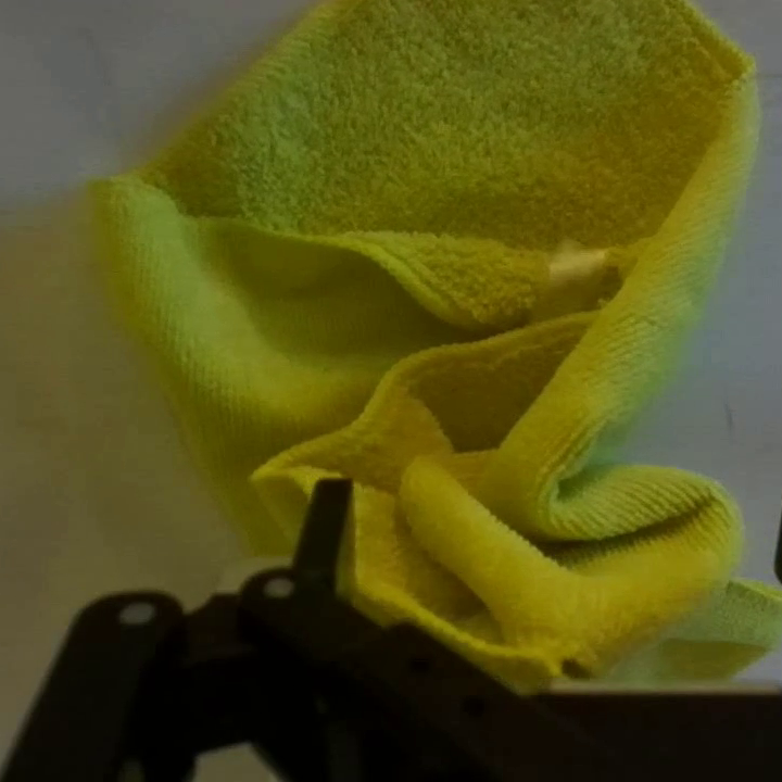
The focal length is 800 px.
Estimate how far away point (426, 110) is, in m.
0.222
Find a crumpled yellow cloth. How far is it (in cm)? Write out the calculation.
Position in the image: (481, 141)
Edges: (152, 369), (688, 329)
Span in pixels = √((688 - 152)² + (369 - 329)²) = 537 px
Real span ≈ 13.7 cm
Depth = focal length · real span / span in pixels = 800 · 13.7 / 537 = 20.4 cm
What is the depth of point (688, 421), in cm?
25.1
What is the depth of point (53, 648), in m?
0.240
